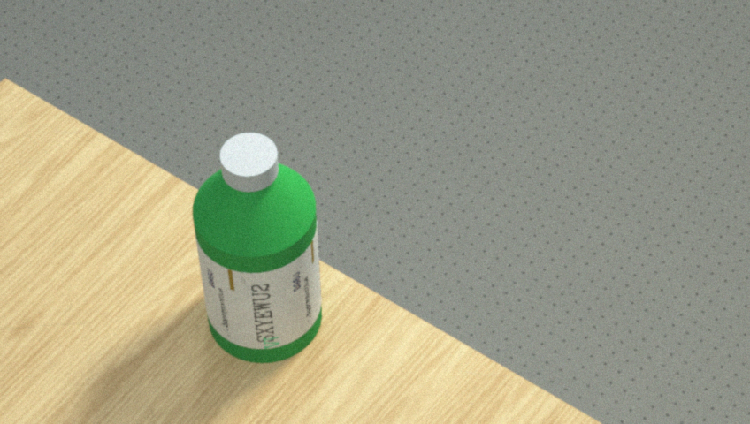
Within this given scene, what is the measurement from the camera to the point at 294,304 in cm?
97.1

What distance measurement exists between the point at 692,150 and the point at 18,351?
3.597 feet

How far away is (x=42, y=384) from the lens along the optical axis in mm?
997

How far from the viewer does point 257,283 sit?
94.3cm

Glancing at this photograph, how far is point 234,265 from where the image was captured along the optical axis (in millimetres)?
933

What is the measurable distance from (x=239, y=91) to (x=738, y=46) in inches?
23.11

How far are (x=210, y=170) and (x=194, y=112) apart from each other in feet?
0.296

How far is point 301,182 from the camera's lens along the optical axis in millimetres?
946

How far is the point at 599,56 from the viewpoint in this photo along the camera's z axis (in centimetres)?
203.1

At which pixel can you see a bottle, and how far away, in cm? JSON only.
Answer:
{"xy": [258, 253], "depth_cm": 92.4}

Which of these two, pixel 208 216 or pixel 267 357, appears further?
pixel 267 357

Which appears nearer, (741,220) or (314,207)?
(314,207)

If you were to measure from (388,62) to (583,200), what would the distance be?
29.7cm

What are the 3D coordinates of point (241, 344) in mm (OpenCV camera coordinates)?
(-77, 76, 993)

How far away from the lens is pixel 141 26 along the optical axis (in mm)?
2070

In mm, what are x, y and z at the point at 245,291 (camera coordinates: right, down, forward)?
(-71, 43, 950)

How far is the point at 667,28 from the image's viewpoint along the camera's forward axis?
2059mm

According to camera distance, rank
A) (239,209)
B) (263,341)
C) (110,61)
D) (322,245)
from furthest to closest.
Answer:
(110,61) > (322,245) > (263,341) > (239,209)
